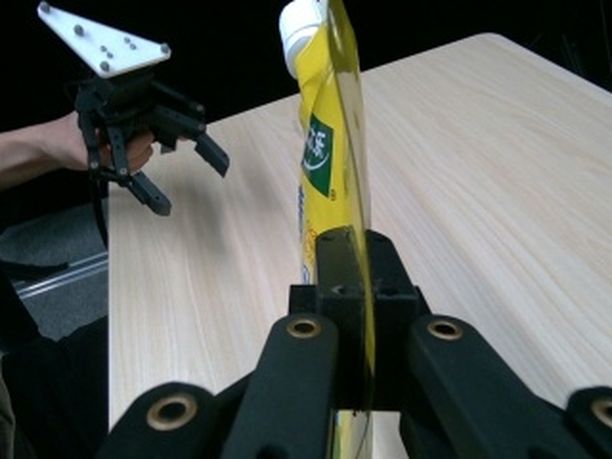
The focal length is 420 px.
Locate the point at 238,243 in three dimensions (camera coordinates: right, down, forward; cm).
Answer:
(-6.9, 1.5, 42.4)

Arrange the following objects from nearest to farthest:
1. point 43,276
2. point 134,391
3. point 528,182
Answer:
1. point 134,391
2. point 528,182
3. point 43,276

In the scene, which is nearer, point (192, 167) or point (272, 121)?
point (192, 167)

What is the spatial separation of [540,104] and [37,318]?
4.687 ft

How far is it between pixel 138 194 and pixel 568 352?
35.3cm

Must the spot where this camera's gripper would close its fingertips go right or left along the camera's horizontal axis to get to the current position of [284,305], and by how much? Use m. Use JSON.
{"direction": "left", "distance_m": 0.028}

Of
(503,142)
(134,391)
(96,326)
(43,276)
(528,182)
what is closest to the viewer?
(134,391)

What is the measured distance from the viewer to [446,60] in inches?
23.29

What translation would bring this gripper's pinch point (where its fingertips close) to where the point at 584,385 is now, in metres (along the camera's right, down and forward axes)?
(0.178, 0.096, 0.164)

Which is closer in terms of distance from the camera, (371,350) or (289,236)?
(371,350)

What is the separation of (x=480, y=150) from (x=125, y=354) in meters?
0.409

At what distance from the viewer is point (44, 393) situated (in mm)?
436

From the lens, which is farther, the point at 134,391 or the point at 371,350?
the point at 134,391

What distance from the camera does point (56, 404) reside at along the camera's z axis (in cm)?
43.2

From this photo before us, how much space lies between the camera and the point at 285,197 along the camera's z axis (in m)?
0.456

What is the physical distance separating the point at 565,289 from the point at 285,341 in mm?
331

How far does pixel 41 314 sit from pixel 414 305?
1499 mm

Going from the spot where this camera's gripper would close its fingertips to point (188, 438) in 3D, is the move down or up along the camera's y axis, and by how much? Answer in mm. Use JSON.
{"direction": "down", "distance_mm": 17}

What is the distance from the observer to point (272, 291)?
374mm

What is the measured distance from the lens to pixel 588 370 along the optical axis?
0.282m

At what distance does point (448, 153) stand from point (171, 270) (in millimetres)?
319

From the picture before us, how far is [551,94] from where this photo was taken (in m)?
0.495

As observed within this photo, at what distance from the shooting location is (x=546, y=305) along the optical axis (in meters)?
0.319

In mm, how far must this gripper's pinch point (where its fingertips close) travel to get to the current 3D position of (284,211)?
333

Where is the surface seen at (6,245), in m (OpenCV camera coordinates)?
(-1.100, 0.060, 1.514)

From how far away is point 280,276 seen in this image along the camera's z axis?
0.384m

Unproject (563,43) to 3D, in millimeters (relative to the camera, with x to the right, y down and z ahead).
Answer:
(819, -594, 1314)
